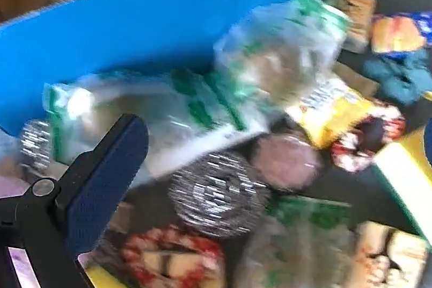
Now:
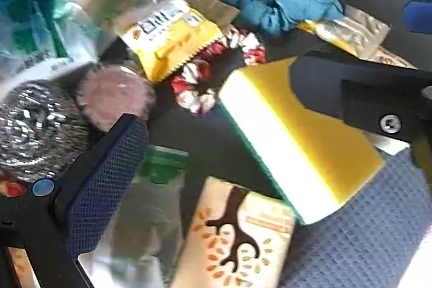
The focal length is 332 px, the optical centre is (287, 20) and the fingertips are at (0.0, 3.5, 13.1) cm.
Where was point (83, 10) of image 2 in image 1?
[268, 94]
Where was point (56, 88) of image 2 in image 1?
[239, 158]
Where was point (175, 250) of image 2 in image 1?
[347, 278]
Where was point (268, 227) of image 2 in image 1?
[410, 255]
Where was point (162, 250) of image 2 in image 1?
[342, 280]
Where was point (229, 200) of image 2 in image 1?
[385, 238]
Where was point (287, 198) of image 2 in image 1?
[423, 233]
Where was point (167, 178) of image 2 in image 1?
[333, 224]
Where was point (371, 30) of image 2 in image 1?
out of view
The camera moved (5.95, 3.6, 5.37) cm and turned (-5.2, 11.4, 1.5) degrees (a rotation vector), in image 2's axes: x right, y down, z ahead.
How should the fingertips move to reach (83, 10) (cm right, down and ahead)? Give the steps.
Same point in image 1: (268, 94)
Lens distortion: too large to triangulate
Depth by eye ~ 16.3 cm
Right of the camera ~ -11.6 cm
Down from the camera ~ -0.6 cm
Offset = (right, down, depth) - fingertips = (-11.6, -0.6, 16.3) - (0.0, 3.5, 13.1) = (-11.6, -4.1, 3.2) cm
Would the fingertips close on that exact spot? no
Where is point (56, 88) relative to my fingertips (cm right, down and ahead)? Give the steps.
Same point in image 1: (239, 158)
Lens distortion: too large to triangulate
Depth by eye ~ 15.0 cm
Right of the camera ~ -12.9 cm
Down from the camera ~ 3.8 cm
Offset = (right, down, depth) - fingertips = (-12.9, 3.8, 15.0) - (0.0, 3.5, 13.1) = (-12.9, 0.3, 1.9) cm
Would the fingertips close on that exact spot? no
